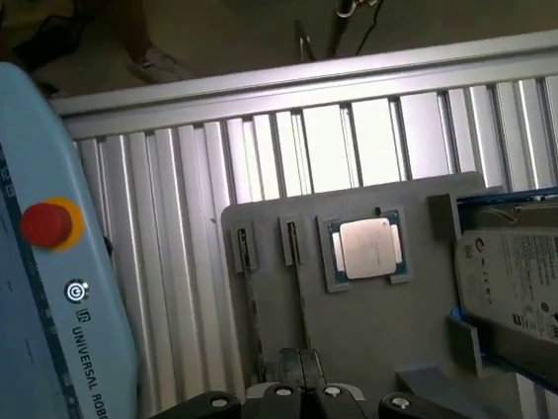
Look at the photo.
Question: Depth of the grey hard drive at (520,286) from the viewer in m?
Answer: About 0.222 m.

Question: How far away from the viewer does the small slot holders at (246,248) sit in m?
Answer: About 0.283 m.

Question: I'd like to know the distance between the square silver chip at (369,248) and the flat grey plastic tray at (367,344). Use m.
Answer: About 0.075 m.

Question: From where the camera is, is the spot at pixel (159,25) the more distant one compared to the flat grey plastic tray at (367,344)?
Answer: Yes.

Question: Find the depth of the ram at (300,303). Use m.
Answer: About 0.299 m.

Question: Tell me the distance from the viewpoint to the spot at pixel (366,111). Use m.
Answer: About 0.315 m.

